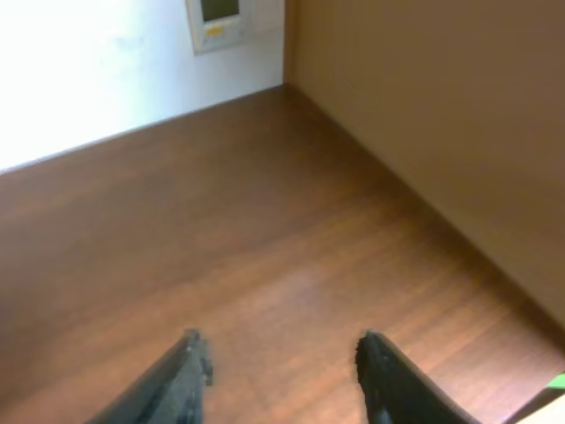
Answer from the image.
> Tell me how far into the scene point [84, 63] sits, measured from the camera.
27.5 inches
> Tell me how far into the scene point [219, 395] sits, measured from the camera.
18.9 inches
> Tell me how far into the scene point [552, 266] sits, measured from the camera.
20.9 inches
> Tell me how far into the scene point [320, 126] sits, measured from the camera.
33.7 inches
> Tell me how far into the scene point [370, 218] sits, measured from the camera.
26.7 inches
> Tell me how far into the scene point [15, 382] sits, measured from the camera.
19.2 inches
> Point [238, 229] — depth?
26.0 inches
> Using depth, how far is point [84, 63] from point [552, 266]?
33.1 inches
